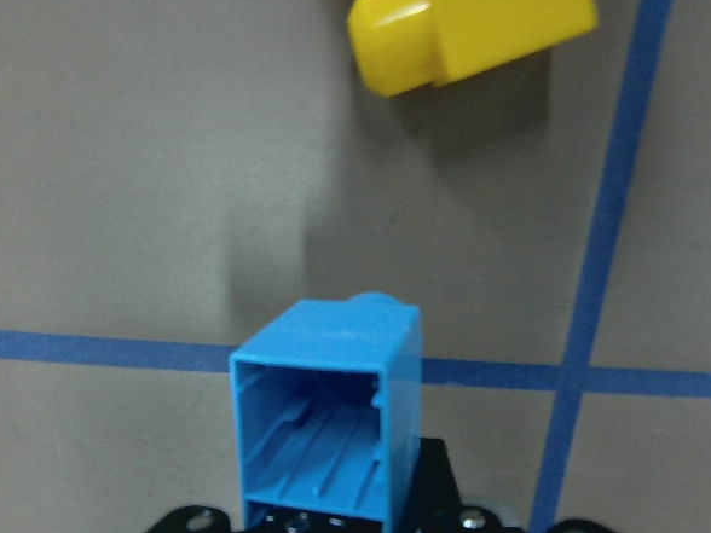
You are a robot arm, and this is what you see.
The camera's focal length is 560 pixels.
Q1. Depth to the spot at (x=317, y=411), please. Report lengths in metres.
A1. 0.155 meters

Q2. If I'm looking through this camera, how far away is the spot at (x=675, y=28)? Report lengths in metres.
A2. 0.168 meters

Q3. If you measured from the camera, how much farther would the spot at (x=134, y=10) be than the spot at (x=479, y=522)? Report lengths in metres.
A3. 0.050 meters

